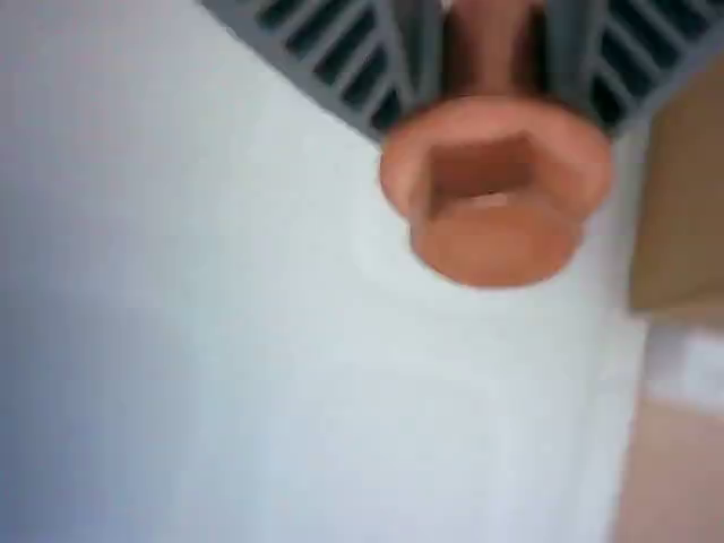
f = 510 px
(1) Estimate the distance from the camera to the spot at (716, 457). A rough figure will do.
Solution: 197 millimetres.
